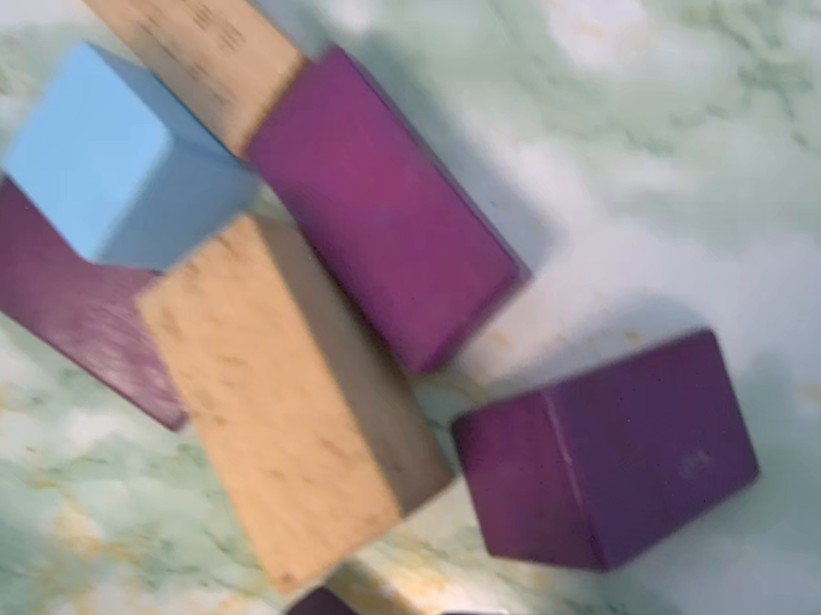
Query: Compute the depth of the purple cube at pixel <607, 456> in camera coordinates.
Result: 107mm
